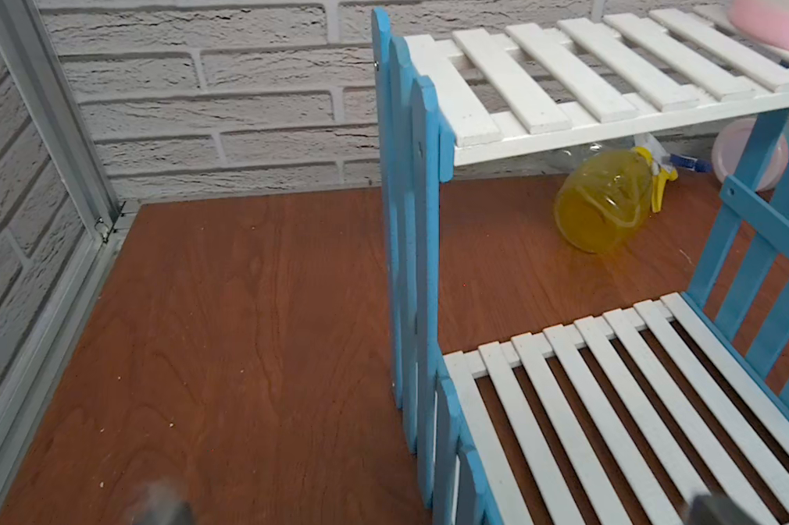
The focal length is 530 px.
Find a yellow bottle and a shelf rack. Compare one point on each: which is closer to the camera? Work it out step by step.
Yellow bottle: pixel (610, 193), depth ≈ 54.2 cm
Shelf rack: pixel (584, 79), depth ≈ 23.8 cm
Compare the depths: 23.8 < 54.2
Closer: shelf rack
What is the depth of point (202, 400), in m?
0.431
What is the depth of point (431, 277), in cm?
24.1
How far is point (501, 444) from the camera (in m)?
0.404
